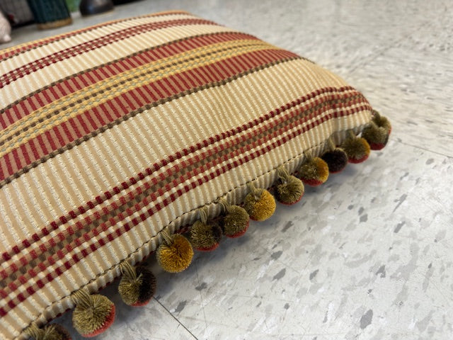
Nearer to camera: the point at (296, 233), or the pom pom at (92, 313)?
pom pom at (92, 313)
Give me the range from the camera to the point at (346, 184). In meters, please. Leave out the unit.
0.416
Give the depth of the mustard yellow pom pom at (175, 254) relative to the camera. In meters, please. Leave out the unit.
0.327
please estimate depth for the point at (450, 269)
In meters, please. Leave out the unit.
0.334
From this vantage point, how far off is the point at (178, 236), in meters? Leave out the unit.
0.333
Taking depth into account, what's the distance between the pom pom at (92, 313) and the mustard yellow pom pom at (175, 254), in meters? Leave out the unit.
0.064
